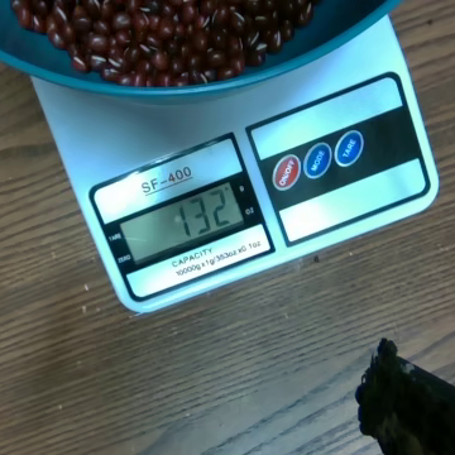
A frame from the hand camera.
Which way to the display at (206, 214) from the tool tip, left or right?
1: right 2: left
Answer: 1
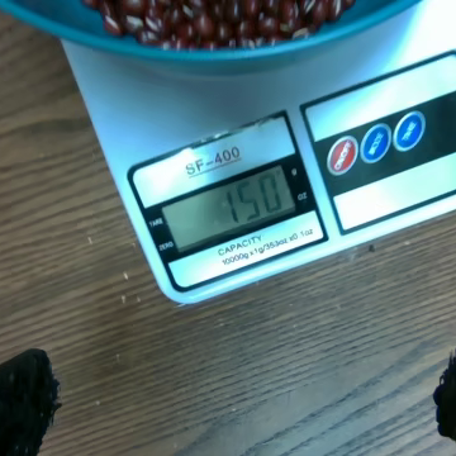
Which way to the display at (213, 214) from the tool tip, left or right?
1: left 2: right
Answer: 1
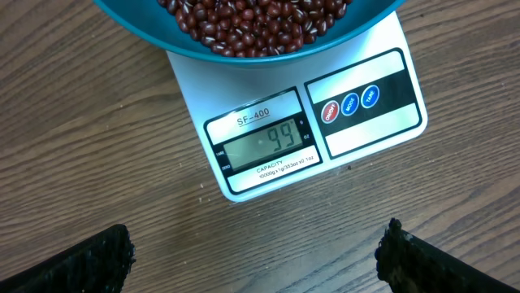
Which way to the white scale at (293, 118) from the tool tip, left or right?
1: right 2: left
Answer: 1
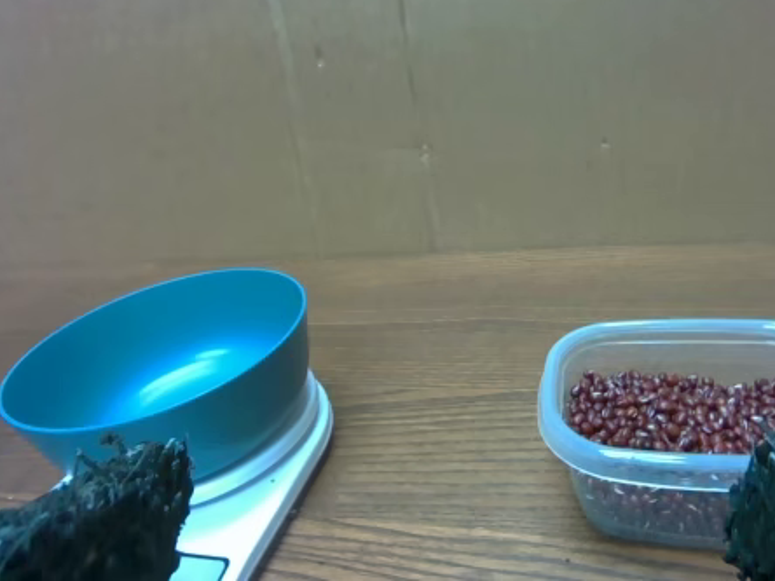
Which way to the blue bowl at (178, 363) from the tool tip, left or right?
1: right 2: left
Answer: 2
